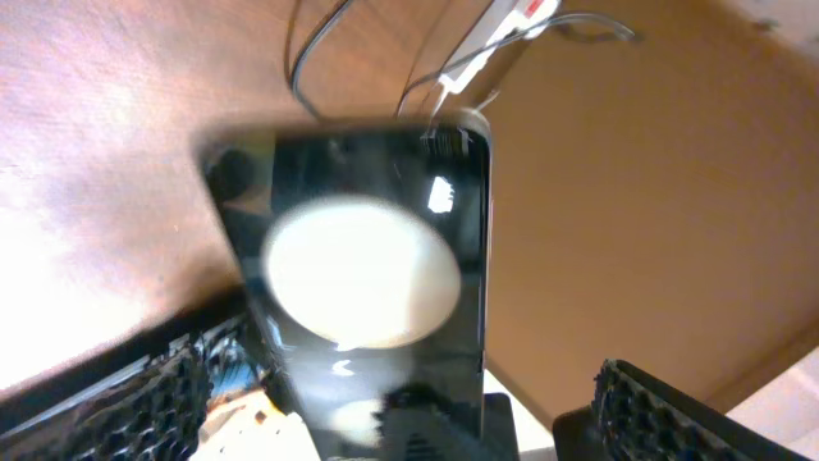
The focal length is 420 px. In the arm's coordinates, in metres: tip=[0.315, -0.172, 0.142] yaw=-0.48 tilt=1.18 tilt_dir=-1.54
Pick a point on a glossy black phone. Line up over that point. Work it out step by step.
Glossy black phone: at (373, 258)
Going straight down, the gripper lands at: (219, 214)
Error right in the image ~ 0.016 m
Error up in the image ~ -0.014 m
Image right, in the arm's axes = (cos(yaw), sin(yaw)) = (cos(-0.48), sin(-0.48)) = (0.887, -0.462)
Image up, in the arm's axes = (-sin(yaw), cos(yaw)) = (0.462, 0.887)
Move = error right * image right + error up * image up = 0.016 * (0.887, -0.462) + (-0.014) * (0.462, 0.887) = (0.008, -0.020) m
Goal = tip + move = (0.315, -0.172) + (0.008, -0.020) = (0.323, -0.192) m
Length of the move = sqrt(0.008**2 + (-0.020)**2) = 0.022 m
Lined up already (within 0.02 m)? 0.022 >= 0.02, so no
